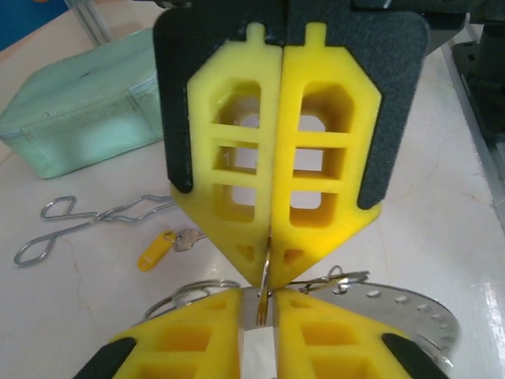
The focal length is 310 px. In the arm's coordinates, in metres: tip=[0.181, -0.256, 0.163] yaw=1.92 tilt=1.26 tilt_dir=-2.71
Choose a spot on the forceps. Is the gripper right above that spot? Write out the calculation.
Forceps: pixel (87, 221)
Going straight down, the gripper lands at: (258, 304)
Error right in the picture ≈ -0.251 m
Error up in the picture ≈ 0.199 m
Picture right, in the arm's axes = (cos(yaw), sin(yaw)) = (cos(1.92), sin(1.92)) = (-0.342, 0.940)
Picture up, in the arm's axes = (-sin(yaw), cos(yaw)) = (-0.940, -0.342)
Move = error right · picture right + error up · picture up = -0.251 · (-0.342, 0.940) + 0.199 · (-0.940, -0.342) = (-0.101, -0.304) m
New position = tip + move = (0.181, -0.256) + (-0.101, -0.304) = (0.080, -0.560) m
Length of the move = √((-0.101)² + (-0.304)²) = 0.320 m
Lined up (within 0.02 m)? 0.320 ≥ 0.02, so no
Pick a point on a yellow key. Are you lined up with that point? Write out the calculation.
Yellow key: pixel (154, 251)
Going straight down, the gripper lands at: (258, 304)
Error right in the picture ≈ -0.146 m
Error up in the picture ≈ 0.138 m
Picture right, in the arm's axes = (cos(yaw), sin(yaw)) = (cos(1.92), sin(1.92)) = (-0.342, 0.940)
Picture up, in the arm's axes = (-sin(yaw), cos(yaw)) = (-0.940, -0.342)
Move = error right · picture right + error up · picture up = -0.146 · (-0.342, 0.940) + 0.138 · (-0.940, -0.342) = (-0.080, -0.184) m
New position = tip + move = (0.181, -0.256) + (-0.080, -0.184) = (0.101, -0.440) m
Length of the move = √((-0.080)² + (-0.184)²) = 0.201 m
Lined up (within 0.02 m)? 0.201 ≥ 0.02, so no
